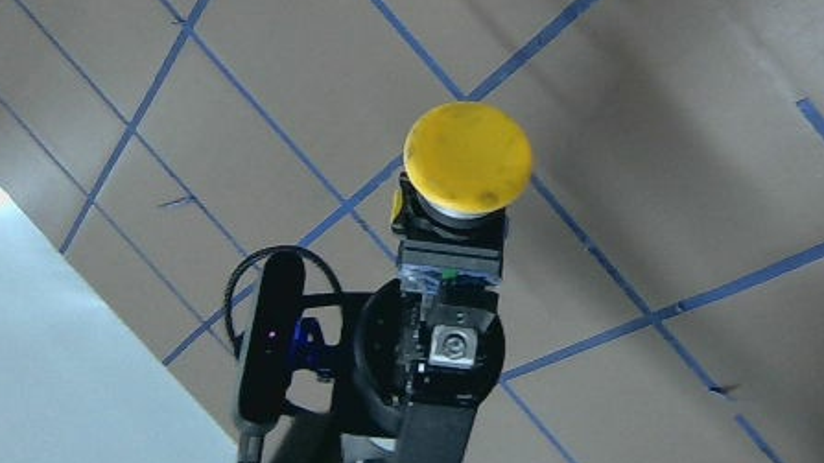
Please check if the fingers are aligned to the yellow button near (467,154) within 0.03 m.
No
